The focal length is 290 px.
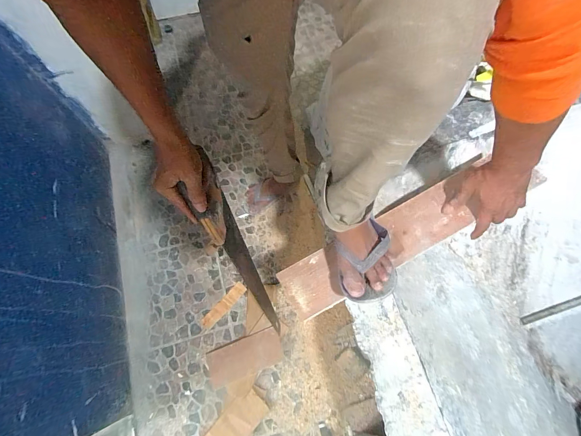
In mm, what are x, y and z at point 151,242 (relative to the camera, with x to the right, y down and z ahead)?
(-501, 88, 1042)

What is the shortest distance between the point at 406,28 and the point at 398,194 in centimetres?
51.1

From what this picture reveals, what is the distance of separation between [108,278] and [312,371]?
700mm

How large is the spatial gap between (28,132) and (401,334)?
1000 millimetres

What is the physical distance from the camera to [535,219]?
2.578 feet

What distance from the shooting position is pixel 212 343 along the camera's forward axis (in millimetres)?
922

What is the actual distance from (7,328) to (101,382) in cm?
28.2

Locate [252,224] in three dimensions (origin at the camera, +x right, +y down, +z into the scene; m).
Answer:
(-0.143, 0.024, 1.083)

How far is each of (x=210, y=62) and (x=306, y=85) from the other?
0.460 m

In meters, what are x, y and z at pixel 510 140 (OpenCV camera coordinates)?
(0.325, -0.115, 0.426)

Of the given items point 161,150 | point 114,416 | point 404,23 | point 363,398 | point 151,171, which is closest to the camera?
point 404,23

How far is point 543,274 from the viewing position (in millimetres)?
886

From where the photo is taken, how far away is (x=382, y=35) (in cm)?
21.1

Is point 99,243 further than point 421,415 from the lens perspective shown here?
Yes

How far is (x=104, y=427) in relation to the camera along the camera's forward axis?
70.2 cm

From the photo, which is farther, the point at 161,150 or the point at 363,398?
the point at 363,398

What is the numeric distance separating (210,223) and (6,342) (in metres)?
0.458

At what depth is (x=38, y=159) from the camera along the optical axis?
0.755 m

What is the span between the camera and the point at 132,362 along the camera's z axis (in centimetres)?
88.6

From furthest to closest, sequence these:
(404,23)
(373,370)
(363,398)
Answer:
1. (363,398)
2. (373,370)
3. (404,23)

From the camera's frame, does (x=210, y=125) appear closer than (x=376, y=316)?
No

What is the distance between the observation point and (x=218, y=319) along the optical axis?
95.3cm

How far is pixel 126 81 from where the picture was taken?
0.398 m
